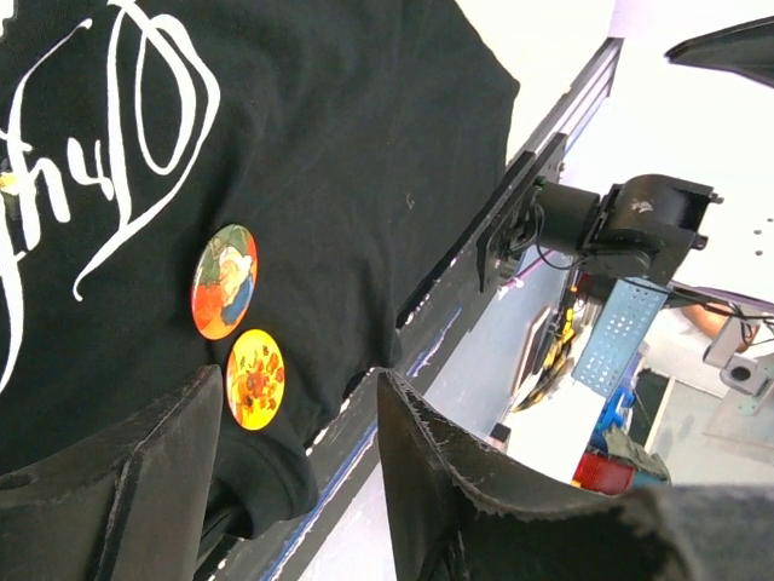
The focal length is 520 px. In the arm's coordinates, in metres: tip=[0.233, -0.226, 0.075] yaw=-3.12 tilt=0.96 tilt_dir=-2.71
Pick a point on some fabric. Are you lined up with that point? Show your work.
Fabric: pixel (38, 154)
Spot straight below the gripper: (162, 309)
Error right in the picture ≈ -0.030 m
Error up in the picture ≈ 0.061 m
Picture right, in the arm's axes = (cos(yaw), sin(yaw)) = (cos(-3.12), sin(-3.12)) = (-1.000, -0.022)
Picture up, in the arm's axes = (-sin(yaw), cos(yaw)) = (0.022, -1.000)
Move = error right × picture right + error up × picture up = -0.030 × (-1.000, -0.022) + 0.061 × (0.022, -1.000) = (0.031, -0.060) m
Goal = tip + move = (0.233, -0.226) + (0.031, -0.060) = (0.264, -0.286) m
Length of the move = √(0.031² + (-0.060)²) = 0.068 m
Lined up (within 0.02 m)? 0.068 ≥ 0.02, so no
